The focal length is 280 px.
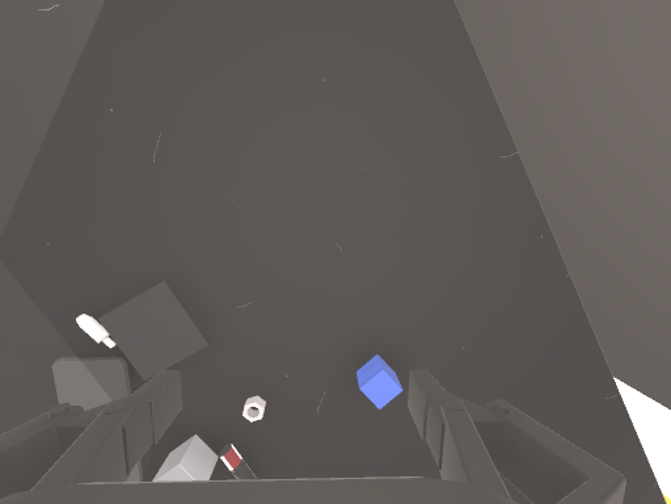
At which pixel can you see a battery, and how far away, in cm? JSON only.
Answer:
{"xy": [236, 463], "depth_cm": 27.9}

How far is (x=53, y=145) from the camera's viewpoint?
0.778ft

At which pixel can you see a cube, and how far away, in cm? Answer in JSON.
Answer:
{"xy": [188, 462], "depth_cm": 25.9}

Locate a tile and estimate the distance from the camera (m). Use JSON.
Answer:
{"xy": [155, 330], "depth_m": 0.259}

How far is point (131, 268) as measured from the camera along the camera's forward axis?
256 mm

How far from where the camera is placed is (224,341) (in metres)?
0.272

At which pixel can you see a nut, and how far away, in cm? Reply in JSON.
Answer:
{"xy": [250, 412], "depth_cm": 27.9}

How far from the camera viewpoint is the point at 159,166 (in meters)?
0.243

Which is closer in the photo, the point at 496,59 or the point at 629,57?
the point at 629,57

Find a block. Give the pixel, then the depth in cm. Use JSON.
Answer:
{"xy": [378, 382], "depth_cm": 25.4}

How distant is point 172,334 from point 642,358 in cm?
63.3

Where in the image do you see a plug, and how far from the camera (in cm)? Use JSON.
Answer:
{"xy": [95, 330], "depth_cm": 25.4}

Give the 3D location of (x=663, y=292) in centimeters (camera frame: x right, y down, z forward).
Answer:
(39.0, 4.7, 33.0)

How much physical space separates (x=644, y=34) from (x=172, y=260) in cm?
45.0

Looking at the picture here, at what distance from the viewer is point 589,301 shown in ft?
1.488

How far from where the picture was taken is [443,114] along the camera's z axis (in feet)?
0.811

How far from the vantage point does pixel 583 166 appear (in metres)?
0.341

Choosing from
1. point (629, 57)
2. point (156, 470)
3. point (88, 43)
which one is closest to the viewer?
point (88, 43)

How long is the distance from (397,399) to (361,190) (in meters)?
0.217

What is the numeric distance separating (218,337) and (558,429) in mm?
377

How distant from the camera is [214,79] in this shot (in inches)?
9.24

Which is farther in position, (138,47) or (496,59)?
(496,59)

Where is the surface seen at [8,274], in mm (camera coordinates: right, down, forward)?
(-297, 21, 252)
